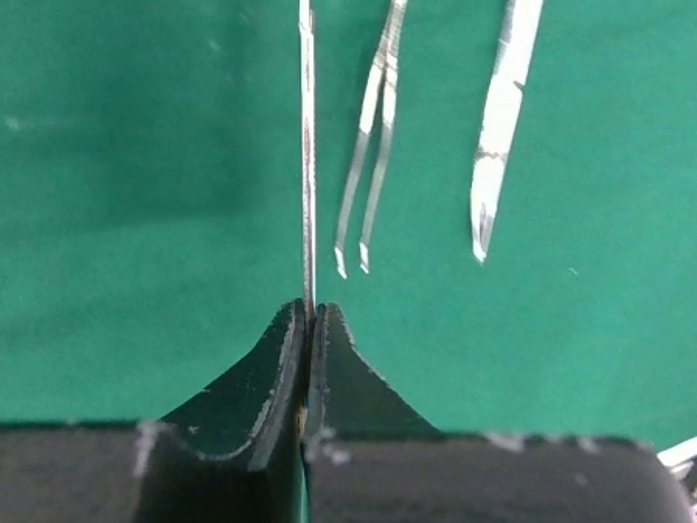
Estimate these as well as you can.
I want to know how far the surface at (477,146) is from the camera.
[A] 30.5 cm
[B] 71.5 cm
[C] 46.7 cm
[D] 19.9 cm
[D]
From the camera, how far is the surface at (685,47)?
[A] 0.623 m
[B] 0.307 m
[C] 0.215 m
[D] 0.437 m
[C]
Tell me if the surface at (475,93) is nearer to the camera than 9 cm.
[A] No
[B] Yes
[A]
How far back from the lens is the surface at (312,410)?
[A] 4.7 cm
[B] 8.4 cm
[B]
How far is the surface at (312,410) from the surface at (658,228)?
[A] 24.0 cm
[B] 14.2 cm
[A]
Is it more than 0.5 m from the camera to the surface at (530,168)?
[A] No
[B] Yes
[A]
